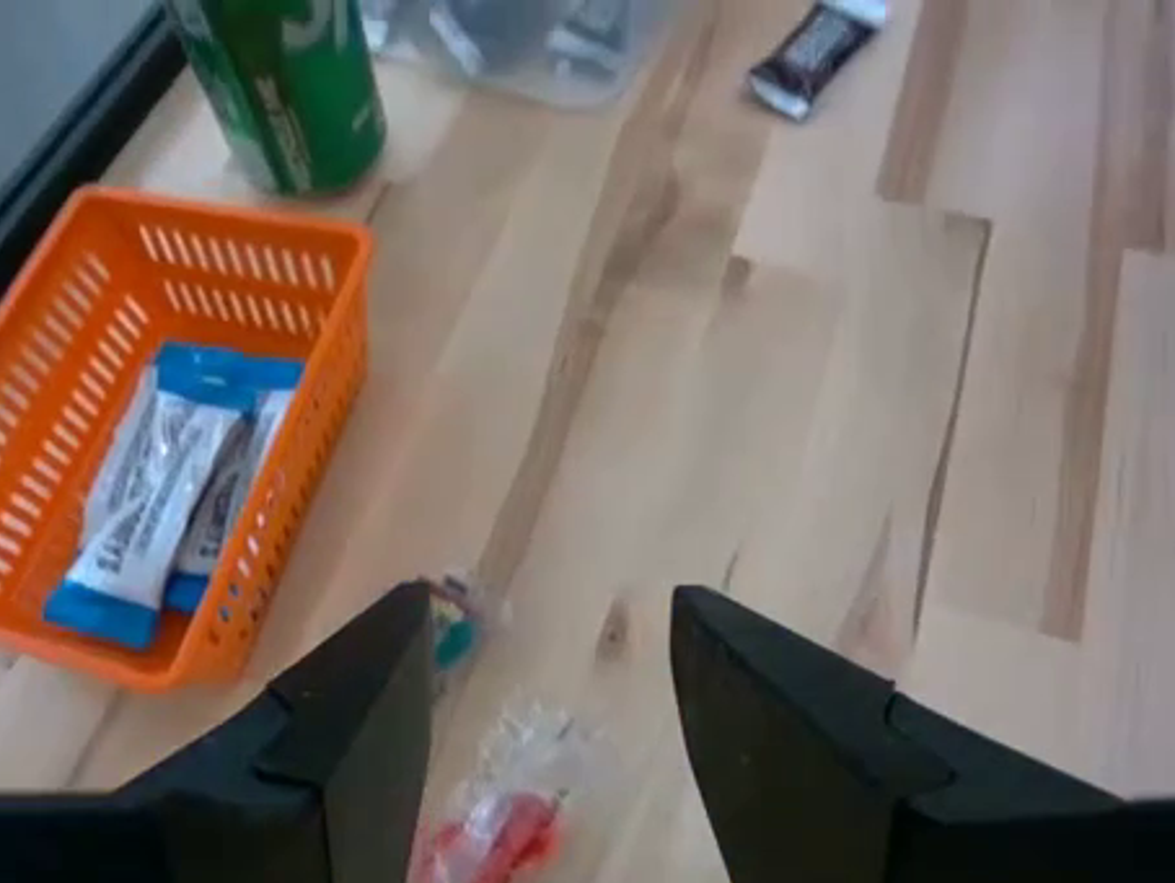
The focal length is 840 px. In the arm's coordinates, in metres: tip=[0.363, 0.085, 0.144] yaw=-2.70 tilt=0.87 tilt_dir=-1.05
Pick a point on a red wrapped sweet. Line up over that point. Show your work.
Red wrapped sweet: at (493, 835)
Going straight down, the gripper lands at: (568, 798)
Offset right in the picture ≈ -0.021 m
Offset up in the picture ≈ -0.010 m
Picture right, in the arm's axes = (cos(yaw), sin(yaw)) = (cos(-2.70), sin(-2.70)) = (-0.904, -0.427)
Picture up, in the arm's axes = (-sin(yaw), cos(yaw)) = (0.427, -0.904)
Move = offset right * picture right + offset up * picture up = -0.021 * (-0.904, -0.427) + (-0.010) * (0.427, -0.904) = (0.015, 0.018) m
New position = tip + move = (0.363, 0.085) + (0.015, 0.018) = (0.378, 0.103) m
Length of the move = sqrt(0.015^2 + 0.018^2) = 0.023 m
Lined up before the move (within 0.02 m)? 0.023 >= 0.02, so no
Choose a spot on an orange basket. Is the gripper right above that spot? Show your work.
Orange basket: at (6, 444)
Going straight down, the gripper lands at: (568, 798)
Offset right in the picture ≈ -0.176 m
Offset up in the picture ≈ 0.107 m
Picture right, in the arm's axes = (cos(yaw), sin(yaw)) = (cos(-2.70), sin(-2.70)) = (-0.904, -0.427)
Picture up, in the arm's axes = (-sin(yaw), cos(yaw)) = (0.427, -0.904)
Move = offset right * picture right + offset up * picture up = -0.176 * (-0.904, -0.427) + 0.107 * (0.427, -0.904) = (0.205, -0.022) m
New position = tip + move = (0.363, 0.085) + (0.205, -0.022) = (0.568, 0.063) m
Length of the move = sqrt(0.205^2 + (-0.022)^2) = 0.206 m
Lined up (within 0.02 m)? 0.206 >= 0.02, so no
